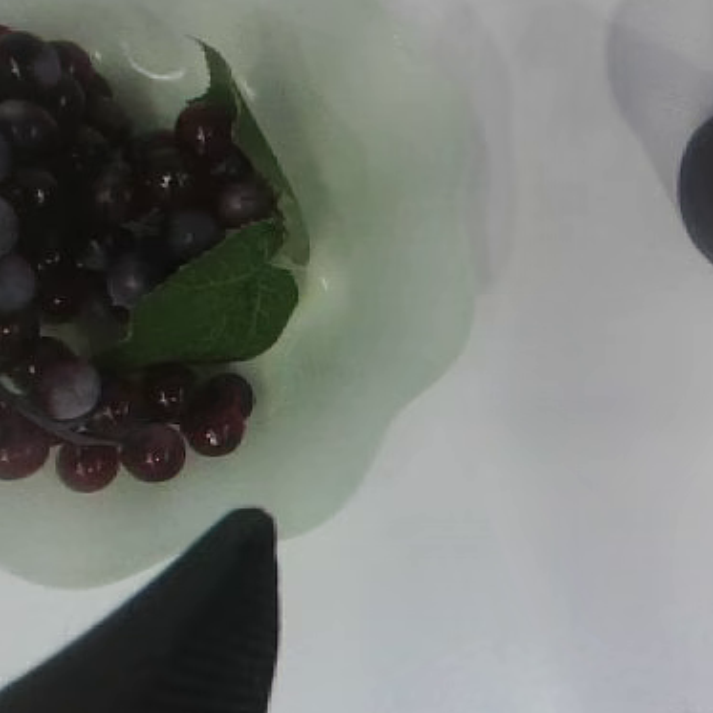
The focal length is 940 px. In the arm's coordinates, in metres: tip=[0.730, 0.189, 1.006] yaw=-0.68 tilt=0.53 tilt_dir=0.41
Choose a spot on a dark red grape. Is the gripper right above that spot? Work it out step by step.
Dark red grape: pixel (151, 455)
Where the gripper would land: (338, 472)
Gap right in the image ≈ -0.058 m
Gap up in the image ≈ 0.005 m
Image right, in the arm's axes = (cos(yaw), sin(yaw)) = (cos(-0.68), sin(-0.68)) = (0.778, -0.629)
Image up, in the arm's axes = (-sin(yaw), cos(yaw)) = (0.629, 0.778)
Move = gap right * image right + gap up * image up = -0.058 * (0.778, -0.629) + 0.005 * (0.629, 0.778) = (-0.042, 0.040) m
Goal = tip + move = (0.730, 0.189) + (-0.042, 0.040) = (0.688, 0.229) m
Length of the move = sqrt((-0.042)^2 + 0.040^2) = 0.058 m
Lined up (within 0.02 m)? 0.058 >= 0.02, so no
